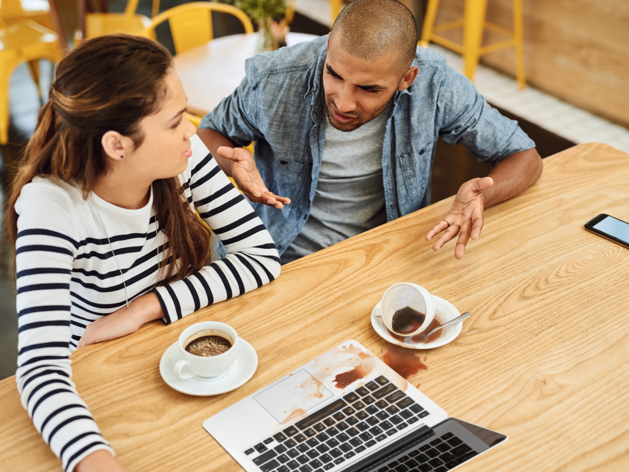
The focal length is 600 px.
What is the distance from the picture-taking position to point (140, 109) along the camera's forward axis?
3.36 feet

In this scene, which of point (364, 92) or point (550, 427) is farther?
point (364, 92)

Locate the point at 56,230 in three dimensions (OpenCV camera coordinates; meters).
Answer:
(-0.45, -0.01, 1.04)

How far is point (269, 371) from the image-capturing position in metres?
1.03

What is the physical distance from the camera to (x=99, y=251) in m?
1.16

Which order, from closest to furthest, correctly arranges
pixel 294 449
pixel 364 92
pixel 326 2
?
pixel 294 449 < pixel 364 92 < pixel 326 2

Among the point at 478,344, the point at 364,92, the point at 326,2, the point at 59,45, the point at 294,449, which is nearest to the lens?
the point at 294,449

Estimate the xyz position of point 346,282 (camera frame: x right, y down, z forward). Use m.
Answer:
(0.07, 0.10, 1.24)

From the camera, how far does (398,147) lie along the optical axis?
161 cm

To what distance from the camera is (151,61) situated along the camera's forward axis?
104 cm

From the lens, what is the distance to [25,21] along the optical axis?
12.5 feet

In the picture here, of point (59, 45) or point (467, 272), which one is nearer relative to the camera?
point (467, 272)

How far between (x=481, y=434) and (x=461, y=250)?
0.45 m

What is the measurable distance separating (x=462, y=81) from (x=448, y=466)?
1.04 metres

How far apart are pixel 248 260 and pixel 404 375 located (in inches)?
15.9

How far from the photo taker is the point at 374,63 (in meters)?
1.36

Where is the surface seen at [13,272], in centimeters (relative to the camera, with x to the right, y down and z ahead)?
(-59, 7, 117)

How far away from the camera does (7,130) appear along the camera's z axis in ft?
12.0

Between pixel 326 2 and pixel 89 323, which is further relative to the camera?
pixel 326 2

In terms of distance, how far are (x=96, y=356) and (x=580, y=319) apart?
0.90 m

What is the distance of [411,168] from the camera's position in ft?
5.36

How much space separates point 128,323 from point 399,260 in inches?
22.7

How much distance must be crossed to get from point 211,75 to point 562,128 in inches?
93.6
